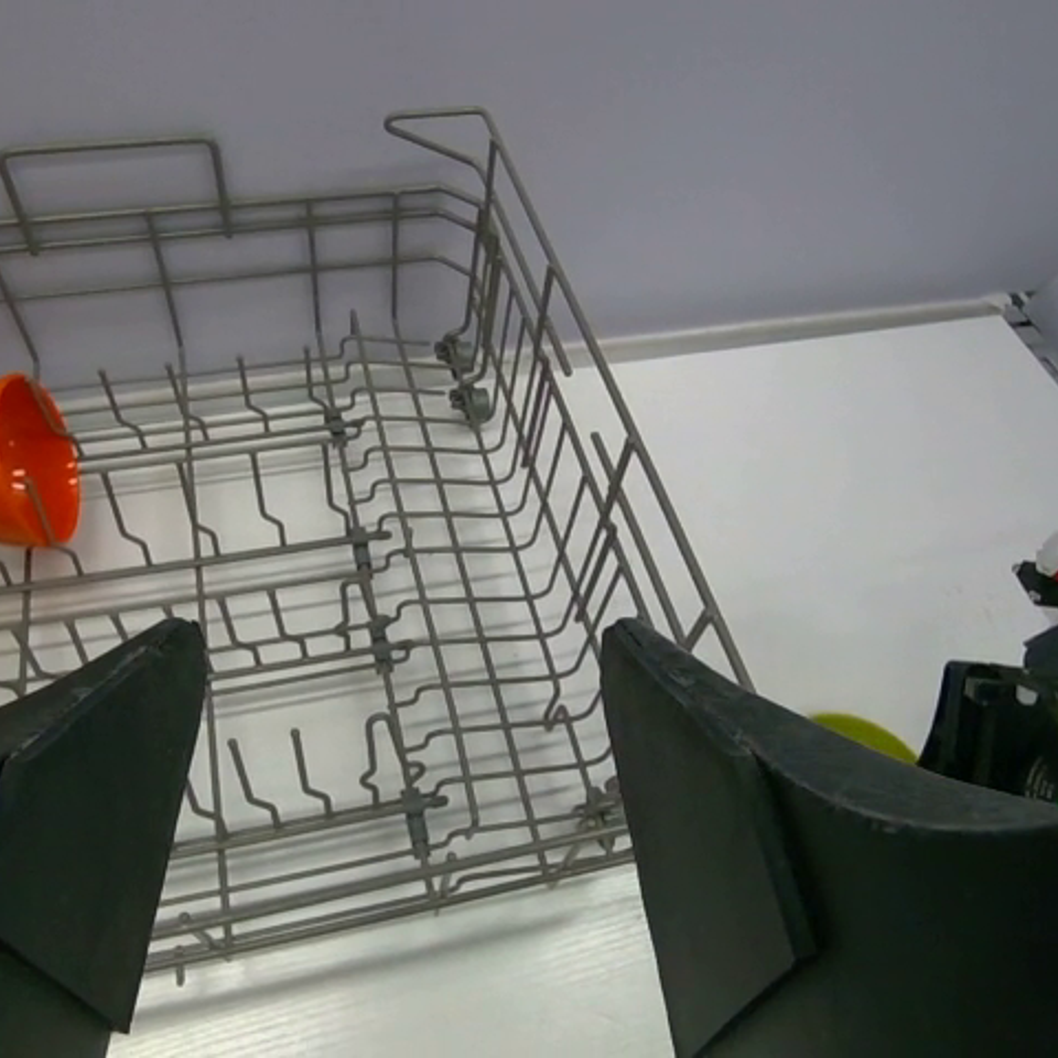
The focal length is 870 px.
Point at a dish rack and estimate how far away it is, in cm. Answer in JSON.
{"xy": [382, 512], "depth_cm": 61.7}
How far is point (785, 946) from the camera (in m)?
0.074
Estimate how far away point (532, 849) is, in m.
0.495
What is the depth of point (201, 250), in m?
0.606
